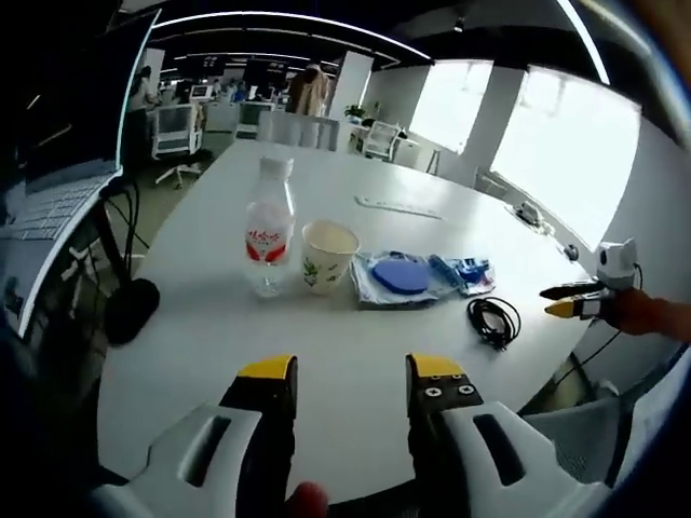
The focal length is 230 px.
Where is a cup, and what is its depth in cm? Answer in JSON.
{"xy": [327, 256], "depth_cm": 26.1}
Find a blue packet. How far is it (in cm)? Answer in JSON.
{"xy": [466, 273], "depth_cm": 41.4}
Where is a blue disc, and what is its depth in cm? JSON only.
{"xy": [397, 276], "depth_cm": 36.7}
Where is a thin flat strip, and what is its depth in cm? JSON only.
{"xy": [398, 206], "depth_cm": 65.6}
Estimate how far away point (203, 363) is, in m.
0.182
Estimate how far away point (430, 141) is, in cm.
352.1
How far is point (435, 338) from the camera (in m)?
0.298
